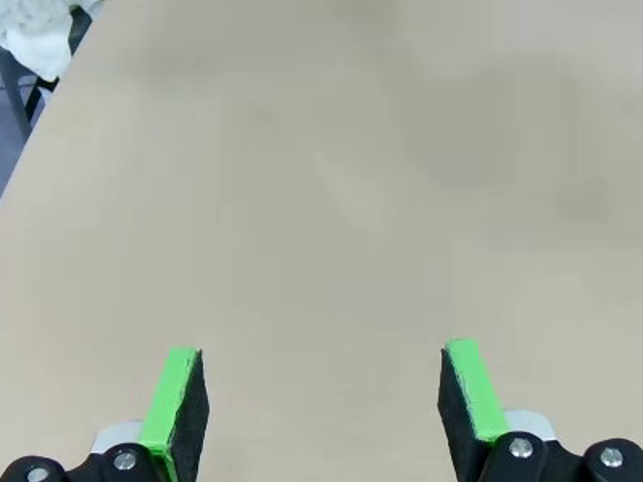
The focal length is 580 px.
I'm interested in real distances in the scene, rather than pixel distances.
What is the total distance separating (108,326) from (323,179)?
182 millimetres

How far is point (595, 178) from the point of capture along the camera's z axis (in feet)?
1.38

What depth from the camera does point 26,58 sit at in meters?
1.22

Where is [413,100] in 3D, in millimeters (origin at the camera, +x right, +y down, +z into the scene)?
(75, -114, 463)

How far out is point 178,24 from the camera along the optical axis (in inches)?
20.62

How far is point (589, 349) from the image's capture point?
349 mm

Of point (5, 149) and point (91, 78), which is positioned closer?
point (91, 78)

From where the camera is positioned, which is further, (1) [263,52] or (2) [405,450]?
(1) [263,52]

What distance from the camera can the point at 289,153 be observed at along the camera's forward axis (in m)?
0.43

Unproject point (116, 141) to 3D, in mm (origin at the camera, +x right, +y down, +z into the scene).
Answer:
(-165, -79, 446)

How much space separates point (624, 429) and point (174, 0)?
0.54 meters

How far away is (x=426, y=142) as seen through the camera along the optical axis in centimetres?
43.9

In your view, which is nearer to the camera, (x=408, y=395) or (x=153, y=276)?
(x=408, y=395)

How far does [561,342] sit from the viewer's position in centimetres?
35.3

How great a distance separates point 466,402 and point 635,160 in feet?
1.31

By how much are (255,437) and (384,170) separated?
8.32 inches

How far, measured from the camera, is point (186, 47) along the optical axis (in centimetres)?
50.3

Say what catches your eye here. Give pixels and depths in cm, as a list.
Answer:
- white-lined bin (42,0): 122.0 cm
